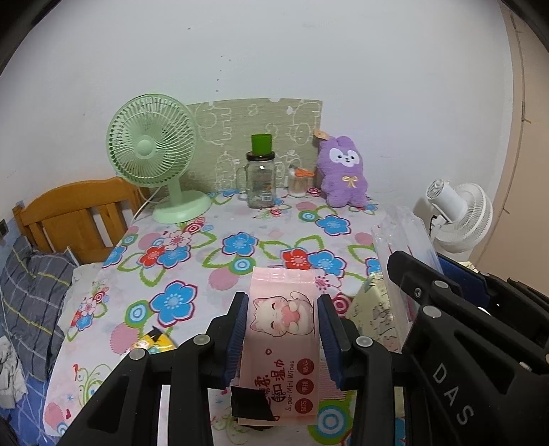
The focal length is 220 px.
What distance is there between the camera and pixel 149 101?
0.341 m

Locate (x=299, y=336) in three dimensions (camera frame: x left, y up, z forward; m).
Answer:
(-0.012, -0.058, 0.101)

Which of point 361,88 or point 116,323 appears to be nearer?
point 116,323

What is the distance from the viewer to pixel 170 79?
48.9cm

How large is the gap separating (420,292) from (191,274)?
1.192 ft

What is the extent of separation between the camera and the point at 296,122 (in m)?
0.606

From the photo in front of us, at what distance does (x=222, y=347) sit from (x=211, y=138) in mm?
638

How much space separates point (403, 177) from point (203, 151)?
707mm

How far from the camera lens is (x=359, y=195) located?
57.2 cm

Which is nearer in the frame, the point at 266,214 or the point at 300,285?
the point at 300,285

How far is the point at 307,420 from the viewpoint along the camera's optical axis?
7.4 centimetres

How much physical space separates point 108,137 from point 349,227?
0.596 meters

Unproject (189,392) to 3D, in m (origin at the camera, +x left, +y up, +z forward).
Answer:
(0.025, -0.047, 0.045)

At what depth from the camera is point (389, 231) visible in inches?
5.43

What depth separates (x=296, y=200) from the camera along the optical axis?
61.7cm

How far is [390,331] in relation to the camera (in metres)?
0.162

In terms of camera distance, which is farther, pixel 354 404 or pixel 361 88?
pixel 361 88

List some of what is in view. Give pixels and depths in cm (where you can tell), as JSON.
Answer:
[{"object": "green desk fan", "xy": [154, 153], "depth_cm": 39.0}, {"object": "small toothpick holder", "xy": [300, 184], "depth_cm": 61.9}, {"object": "wooden bed", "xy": [75, 214]}, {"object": "flowered tablecloth", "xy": [207, 250], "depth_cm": 42.8}, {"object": "small yellow packet", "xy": [155, 343], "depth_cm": 22.0}, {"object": "glass jar", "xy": [261, 186]}]
